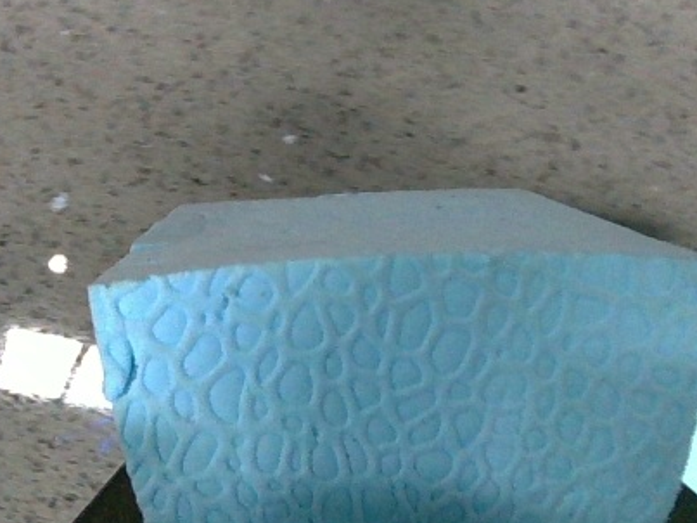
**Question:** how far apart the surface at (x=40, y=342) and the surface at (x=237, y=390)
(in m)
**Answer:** 0.147 m

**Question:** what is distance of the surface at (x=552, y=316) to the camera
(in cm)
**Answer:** 7.0 cm

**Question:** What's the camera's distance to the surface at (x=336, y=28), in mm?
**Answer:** 207 mm

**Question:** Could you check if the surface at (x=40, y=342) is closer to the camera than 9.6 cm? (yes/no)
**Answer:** no

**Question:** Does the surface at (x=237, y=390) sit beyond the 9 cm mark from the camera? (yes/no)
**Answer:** no

